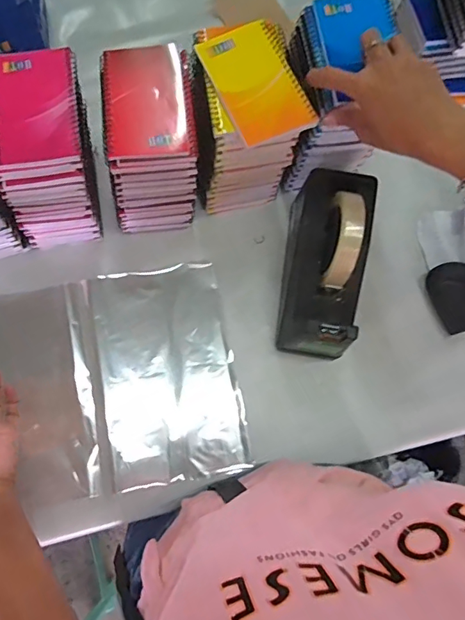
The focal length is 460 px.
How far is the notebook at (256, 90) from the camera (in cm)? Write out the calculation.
Edges: (231, 27), (279, 137)
Real span ~ 12.7 cm
Apparent span = sqrt((279 - 231)**2 + (137 - 27)**2) = 120 px
Distance from the camera = focal length * real span / apparent span = 460 * 12.7 / 120 = 48.7 cm
